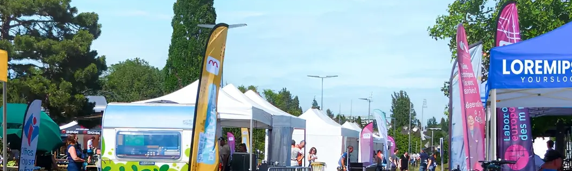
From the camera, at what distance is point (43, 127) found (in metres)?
21.2

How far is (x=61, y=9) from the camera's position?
43.3 metres

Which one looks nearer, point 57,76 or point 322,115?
point 322,115

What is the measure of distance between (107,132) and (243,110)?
2.70m

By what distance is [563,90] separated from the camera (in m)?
13.2

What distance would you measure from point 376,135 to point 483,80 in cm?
2628

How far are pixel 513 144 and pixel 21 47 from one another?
31714 mm

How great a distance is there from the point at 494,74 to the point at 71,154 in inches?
399

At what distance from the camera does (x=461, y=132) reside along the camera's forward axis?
1080 centimetres

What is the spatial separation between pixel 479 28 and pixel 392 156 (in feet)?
38.5

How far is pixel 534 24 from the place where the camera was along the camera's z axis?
31730 mm

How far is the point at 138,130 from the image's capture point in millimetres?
16628

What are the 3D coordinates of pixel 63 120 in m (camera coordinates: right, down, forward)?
(-11.53, 1.78, 44.70)

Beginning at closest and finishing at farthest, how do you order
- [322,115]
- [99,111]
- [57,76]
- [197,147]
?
[197,147]
[322,115]
[57,76]
[99,111]

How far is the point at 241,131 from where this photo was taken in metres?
34.4

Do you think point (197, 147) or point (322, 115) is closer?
point (197, 147)

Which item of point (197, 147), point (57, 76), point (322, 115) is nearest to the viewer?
point (197, 147)

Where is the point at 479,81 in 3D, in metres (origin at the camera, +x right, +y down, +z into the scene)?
(2.51, -0.05, 11.79)

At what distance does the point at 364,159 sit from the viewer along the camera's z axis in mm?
34398

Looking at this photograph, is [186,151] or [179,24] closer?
[186,151]

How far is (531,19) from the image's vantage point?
102ft

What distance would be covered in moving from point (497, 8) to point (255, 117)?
58.1 feet

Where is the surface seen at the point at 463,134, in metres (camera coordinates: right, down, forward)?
(2.08, 0.58, 10.66)
